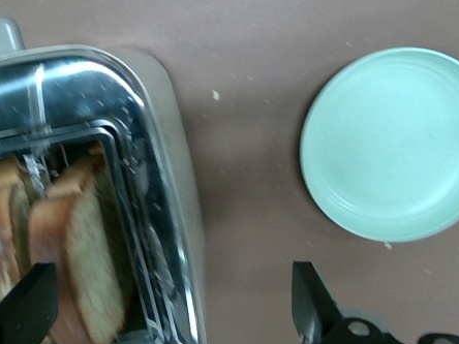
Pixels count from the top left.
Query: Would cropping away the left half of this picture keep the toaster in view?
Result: No.
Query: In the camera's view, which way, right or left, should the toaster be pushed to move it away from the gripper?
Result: Left.
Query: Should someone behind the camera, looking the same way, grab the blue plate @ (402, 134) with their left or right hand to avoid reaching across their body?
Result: Right.
